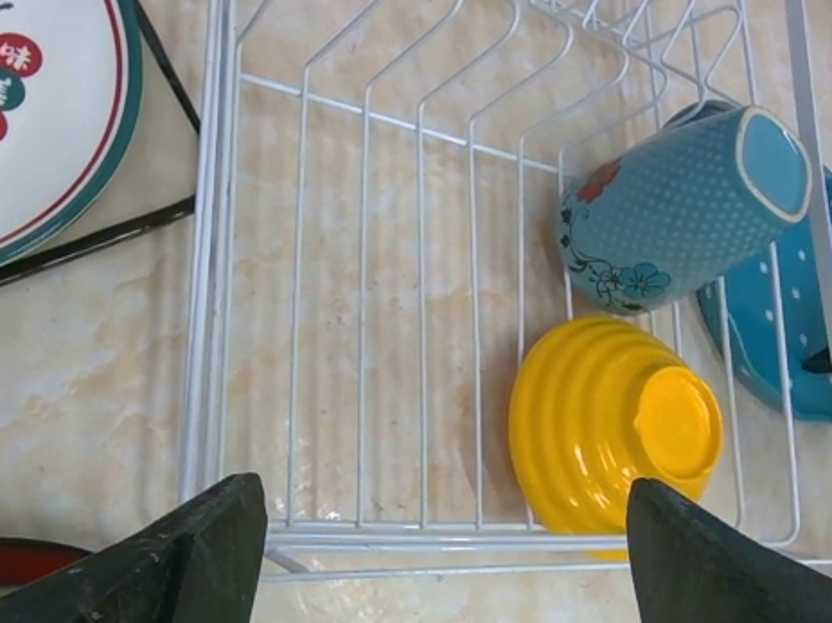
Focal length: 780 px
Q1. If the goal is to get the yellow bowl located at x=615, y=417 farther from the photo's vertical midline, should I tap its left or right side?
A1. left

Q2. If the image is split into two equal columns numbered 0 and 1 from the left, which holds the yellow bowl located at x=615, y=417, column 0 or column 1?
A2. column 1

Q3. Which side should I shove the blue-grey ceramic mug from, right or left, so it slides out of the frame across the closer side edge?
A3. left

